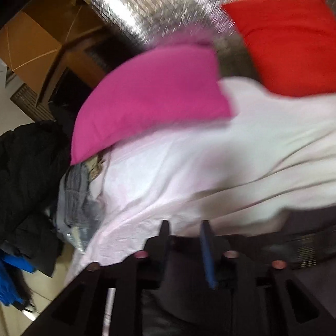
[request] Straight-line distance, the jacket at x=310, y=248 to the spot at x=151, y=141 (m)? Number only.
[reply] 0.285
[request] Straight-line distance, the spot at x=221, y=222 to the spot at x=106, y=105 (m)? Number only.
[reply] 0.256
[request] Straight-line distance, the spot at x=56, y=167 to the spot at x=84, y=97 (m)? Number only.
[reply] 0.325
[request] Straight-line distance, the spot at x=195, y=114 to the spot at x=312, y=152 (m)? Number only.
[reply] 0.174
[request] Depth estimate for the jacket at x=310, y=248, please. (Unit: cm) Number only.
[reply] 9.0
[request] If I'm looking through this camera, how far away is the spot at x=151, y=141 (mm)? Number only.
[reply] 286
